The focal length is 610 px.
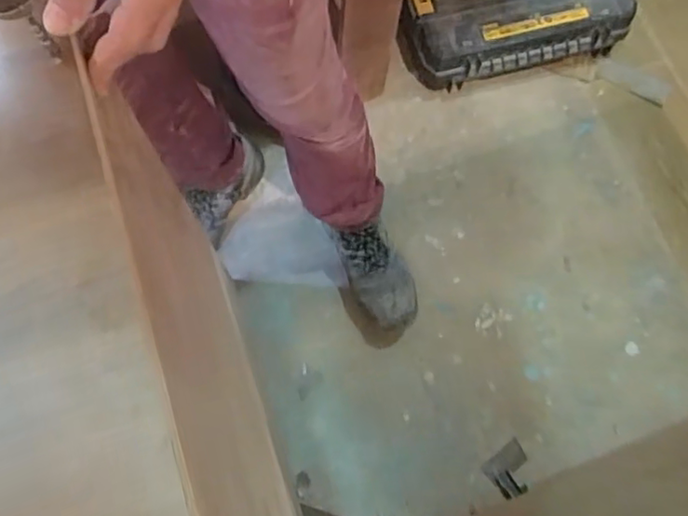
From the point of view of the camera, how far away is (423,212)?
1158mm

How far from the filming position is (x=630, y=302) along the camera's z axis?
113.0 centimetres

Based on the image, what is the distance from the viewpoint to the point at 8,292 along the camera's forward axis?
1.086 feet

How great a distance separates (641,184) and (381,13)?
61.9 cm

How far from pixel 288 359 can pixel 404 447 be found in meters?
0.252

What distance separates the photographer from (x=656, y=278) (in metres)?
1.146

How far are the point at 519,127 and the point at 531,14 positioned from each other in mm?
211

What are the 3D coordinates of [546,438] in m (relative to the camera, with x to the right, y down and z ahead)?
(0.344, 0.307, 1.056)

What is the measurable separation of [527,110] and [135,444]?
1.108m

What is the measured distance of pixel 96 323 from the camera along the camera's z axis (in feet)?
1.048

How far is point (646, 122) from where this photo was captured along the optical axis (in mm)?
1245

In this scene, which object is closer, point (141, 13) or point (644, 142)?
point (141, 13)

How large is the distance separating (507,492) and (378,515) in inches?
8.58

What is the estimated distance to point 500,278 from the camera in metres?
1.131

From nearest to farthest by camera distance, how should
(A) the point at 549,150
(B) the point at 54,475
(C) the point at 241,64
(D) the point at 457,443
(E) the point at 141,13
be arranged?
(B) the point at 54,475 < (E) the point at 141,13 < (C) the point at 241,64 < (D) the point at 457,443 < (A) the point at 549,150

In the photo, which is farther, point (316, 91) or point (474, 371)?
point (474, 371)

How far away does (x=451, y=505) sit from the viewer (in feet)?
3.373

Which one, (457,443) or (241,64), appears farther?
(457,443)

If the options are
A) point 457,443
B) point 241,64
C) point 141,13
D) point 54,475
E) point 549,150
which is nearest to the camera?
point 54,475

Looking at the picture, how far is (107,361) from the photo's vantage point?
1.034 feet

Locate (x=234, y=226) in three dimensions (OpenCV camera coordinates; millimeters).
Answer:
(-208, -59, 1135)

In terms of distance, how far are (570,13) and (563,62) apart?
10.2 cm

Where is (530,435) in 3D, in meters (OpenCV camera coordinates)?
(0.319, 0.304, 1.062)
